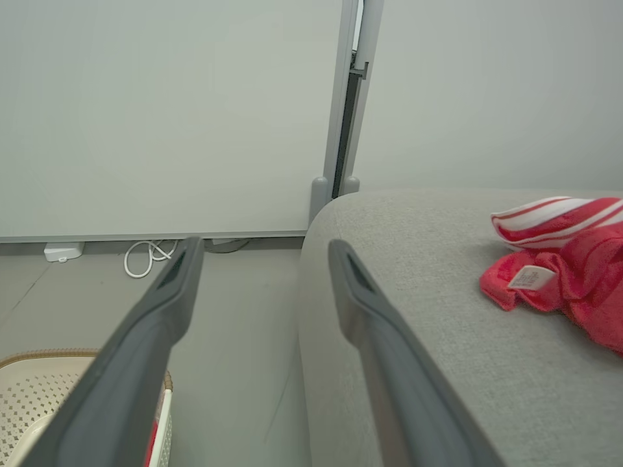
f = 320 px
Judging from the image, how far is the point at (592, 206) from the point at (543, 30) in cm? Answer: roughly 61.5 centimeters
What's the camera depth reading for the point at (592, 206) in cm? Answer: roughly 26.9 centimeters
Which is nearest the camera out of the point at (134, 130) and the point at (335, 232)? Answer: the point at (335, 232)
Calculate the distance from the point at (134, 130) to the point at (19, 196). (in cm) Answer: roughly 35.9 centimeters
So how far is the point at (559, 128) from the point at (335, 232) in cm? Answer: roughly 71.7 centimeters
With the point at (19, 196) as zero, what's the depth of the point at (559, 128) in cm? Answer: roughly 13.6 centimeters
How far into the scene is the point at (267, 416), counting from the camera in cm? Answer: roughly 53.9 centimeters
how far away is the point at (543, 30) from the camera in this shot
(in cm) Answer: roughly 67.3 centimeters
